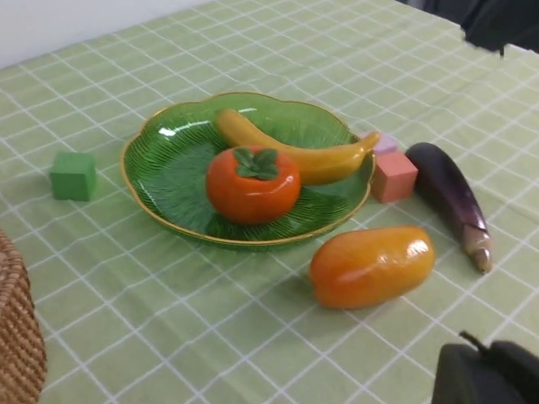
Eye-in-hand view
Find the depth of the orange cube at (x=393, y=180). Roughly 575 millimeters
To pick up the eggplant at (x=442, y=188), how wide is it across? Roughly 34 millimeters
Please work out how wide the orange cube at (x=393, y=180) is. Roughly 39 millimeters
Guess how far the eggplant at (x=442, y=188) is from the lens. Roughly 569 millimeters
